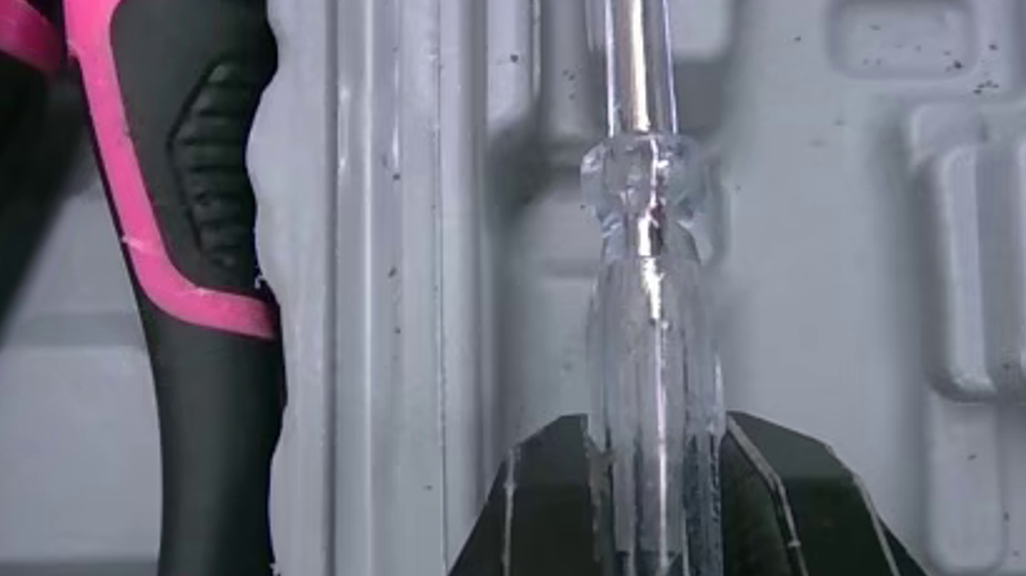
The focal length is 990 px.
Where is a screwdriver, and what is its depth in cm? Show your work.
Pixel: (646, 179)
Edges: (592, 351), (712, 345)
Apparent size = √((712 − 592)² + (351 − 345)²) = 120 px
Actual size ≈ 1.2 cm
Depth = focal length × actual size / apparent size = 990 × 1.2 / 120 = 9.9 cm
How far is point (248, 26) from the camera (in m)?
0.104
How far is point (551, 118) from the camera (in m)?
0.114
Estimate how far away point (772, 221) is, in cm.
12.0
